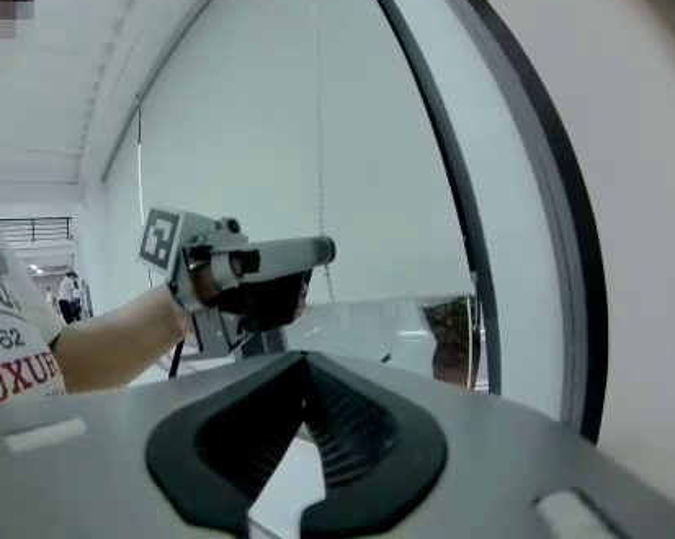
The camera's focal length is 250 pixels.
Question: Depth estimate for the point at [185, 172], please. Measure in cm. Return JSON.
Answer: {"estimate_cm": 93.3}

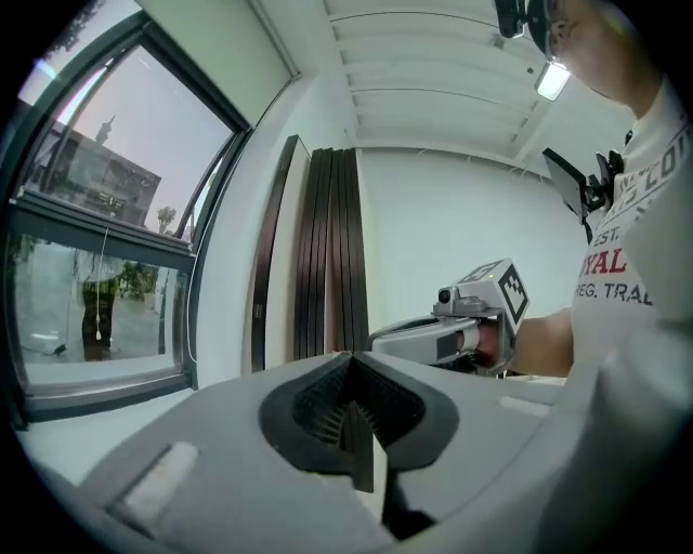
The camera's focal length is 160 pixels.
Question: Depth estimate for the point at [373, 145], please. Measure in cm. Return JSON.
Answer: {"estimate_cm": 163.1}

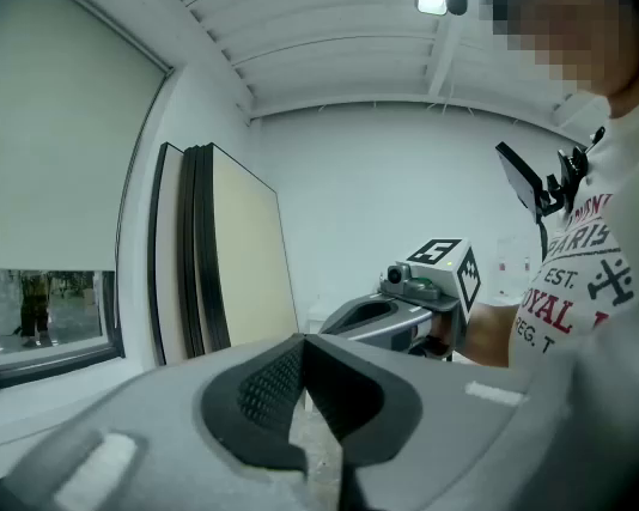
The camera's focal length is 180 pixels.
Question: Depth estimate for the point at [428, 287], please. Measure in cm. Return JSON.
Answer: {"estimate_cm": 17.0}

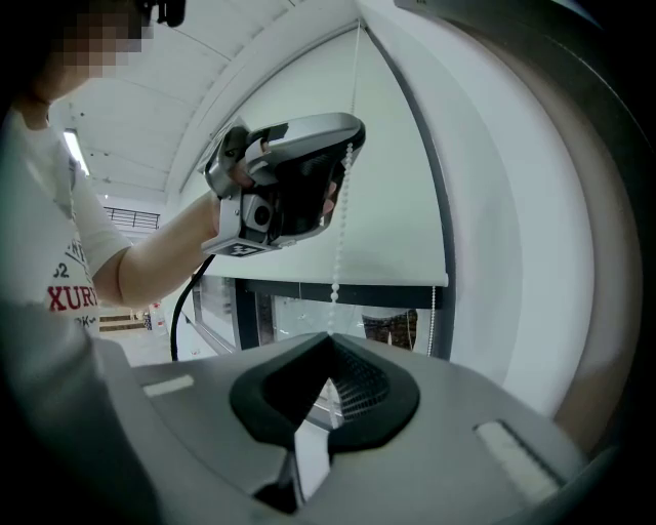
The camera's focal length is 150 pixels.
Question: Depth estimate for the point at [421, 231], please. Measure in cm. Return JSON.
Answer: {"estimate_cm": 28.4}

